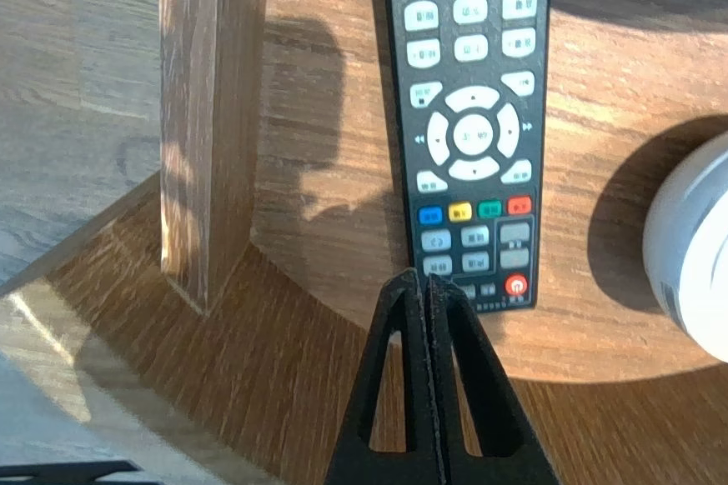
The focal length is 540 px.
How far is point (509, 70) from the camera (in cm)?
16.8
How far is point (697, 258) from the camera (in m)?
0.162
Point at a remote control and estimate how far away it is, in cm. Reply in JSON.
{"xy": [467, 42], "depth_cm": 16.3}
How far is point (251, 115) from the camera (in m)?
0.180
